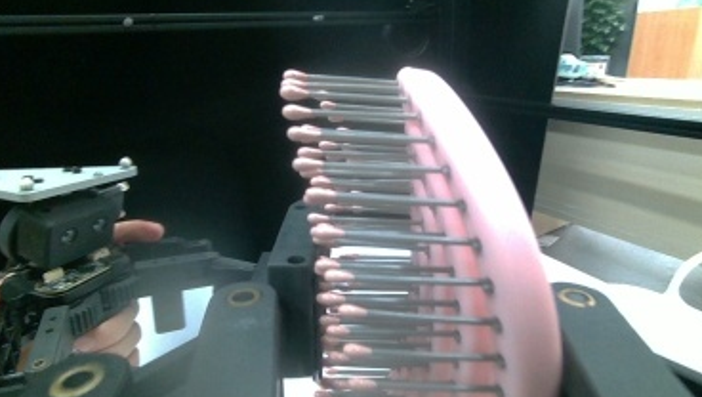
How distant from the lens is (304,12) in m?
1.313

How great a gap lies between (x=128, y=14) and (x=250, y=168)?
54.8 centimetres

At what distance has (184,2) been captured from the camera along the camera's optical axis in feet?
3.785

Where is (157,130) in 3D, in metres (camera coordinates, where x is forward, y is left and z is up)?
(1.202, 0.562, 0.197)

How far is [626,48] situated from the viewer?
3998mm

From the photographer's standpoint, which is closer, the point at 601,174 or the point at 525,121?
the point at 525,121

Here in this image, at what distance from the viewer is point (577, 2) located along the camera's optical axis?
2.014m

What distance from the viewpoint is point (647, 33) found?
380.3 centimetres

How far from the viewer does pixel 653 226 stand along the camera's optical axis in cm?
134.4

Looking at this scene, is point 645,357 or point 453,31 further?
point 453,31

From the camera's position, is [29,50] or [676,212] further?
[676,212]

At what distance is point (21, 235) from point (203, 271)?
9.1cm

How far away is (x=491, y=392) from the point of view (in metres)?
0.060

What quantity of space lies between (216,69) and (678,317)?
124.3 centimetres

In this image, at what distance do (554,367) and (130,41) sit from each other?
1294mm

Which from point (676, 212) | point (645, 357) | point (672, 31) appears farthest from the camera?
point (672, 31)

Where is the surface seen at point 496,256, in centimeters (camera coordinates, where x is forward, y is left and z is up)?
(5.9, -2.1, -0.8)

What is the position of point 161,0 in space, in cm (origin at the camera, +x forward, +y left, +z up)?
(112.5, 51.6, 53.7)

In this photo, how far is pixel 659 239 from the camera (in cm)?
133.6

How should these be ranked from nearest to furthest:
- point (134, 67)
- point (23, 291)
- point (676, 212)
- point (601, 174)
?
point (23, 291), point (134, 67), point (676, 212), point (601, 174)

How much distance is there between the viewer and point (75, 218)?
0.705 ft

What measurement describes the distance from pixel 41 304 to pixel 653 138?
156.3 centimetres

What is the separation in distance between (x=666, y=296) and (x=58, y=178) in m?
0.365
